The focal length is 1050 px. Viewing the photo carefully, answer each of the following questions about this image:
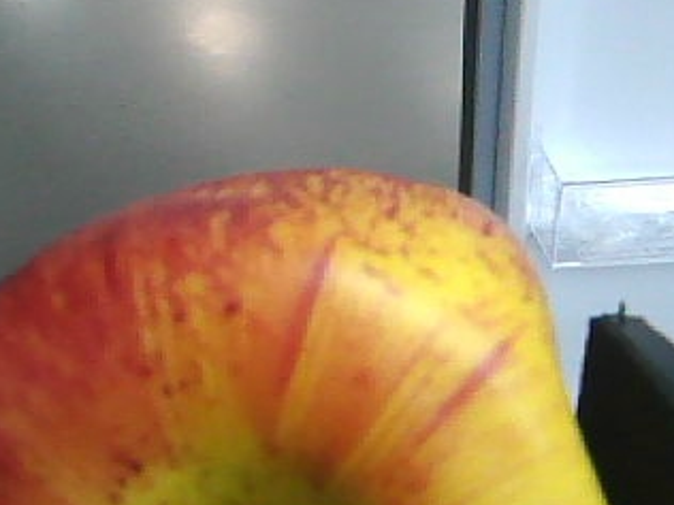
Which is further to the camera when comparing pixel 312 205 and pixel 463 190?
pixel 463 190

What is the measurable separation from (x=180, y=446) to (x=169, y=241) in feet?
0.05

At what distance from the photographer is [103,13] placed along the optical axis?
2.74 m

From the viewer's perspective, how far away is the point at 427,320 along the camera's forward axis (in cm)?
8.5

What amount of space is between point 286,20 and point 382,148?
0.63 meters

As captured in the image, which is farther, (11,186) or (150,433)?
(11,186)

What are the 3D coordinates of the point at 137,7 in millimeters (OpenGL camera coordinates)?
(-535, 656, -2752)

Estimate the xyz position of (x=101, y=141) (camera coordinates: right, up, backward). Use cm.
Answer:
(-51.4, 24.0, -226.7)

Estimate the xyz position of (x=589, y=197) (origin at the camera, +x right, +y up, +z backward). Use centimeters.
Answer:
(19.8, 4.4, -84.0)

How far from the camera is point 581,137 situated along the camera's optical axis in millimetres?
839

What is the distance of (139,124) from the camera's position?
7.613 ft

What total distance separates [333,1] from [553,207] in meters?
2.00

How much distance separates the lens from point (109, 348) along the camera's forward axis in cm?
8.4

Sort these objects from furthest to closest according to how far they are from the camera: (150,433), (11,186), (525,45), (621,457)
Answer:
(11,186) > (525,45) > (621,457) > (150,433)

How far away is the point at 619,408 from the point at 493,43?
0.71 metres

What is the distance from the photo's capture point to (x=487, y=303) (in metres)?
0.09

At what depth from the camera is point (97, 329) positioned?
3.36 inches

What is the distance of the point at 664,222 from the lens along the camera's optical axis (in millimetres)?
846

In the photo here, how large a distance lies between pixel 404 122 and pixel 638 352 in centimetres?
219.1

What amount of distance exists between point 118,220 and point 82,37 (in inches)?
105.53

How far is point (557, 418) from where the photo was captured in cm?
8.8

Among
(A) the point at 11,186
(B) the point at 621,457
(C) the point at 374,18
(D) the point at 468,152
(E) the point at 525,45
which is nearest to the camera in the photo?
(B) the point at 621,457

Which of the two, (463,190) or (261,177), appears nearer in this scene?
(261,177)
